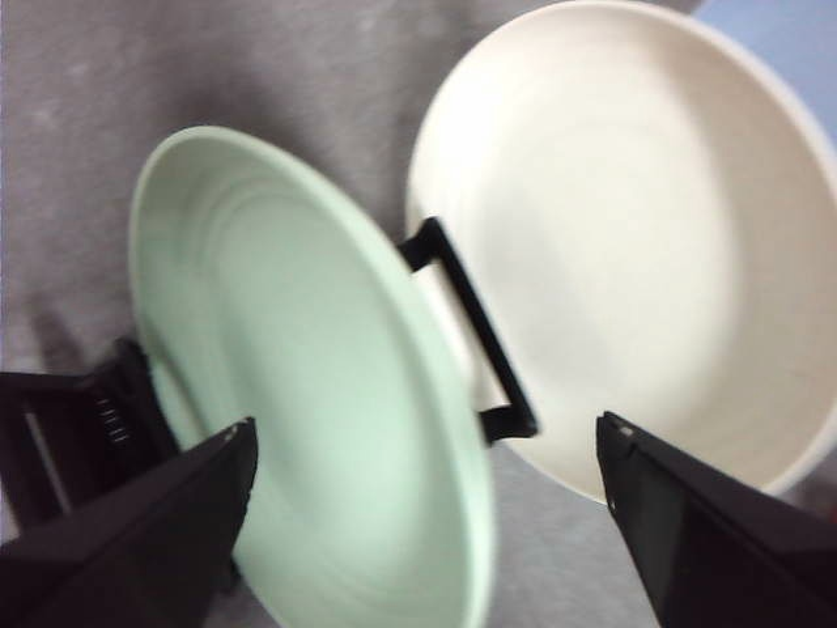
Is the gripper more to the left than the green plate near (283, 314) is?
nope
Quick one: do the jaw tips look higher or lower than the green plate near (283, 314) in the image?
lower
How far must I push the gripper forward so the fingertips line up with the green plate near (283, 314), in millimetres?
96 mm
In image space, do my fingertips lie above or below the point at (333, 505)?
above
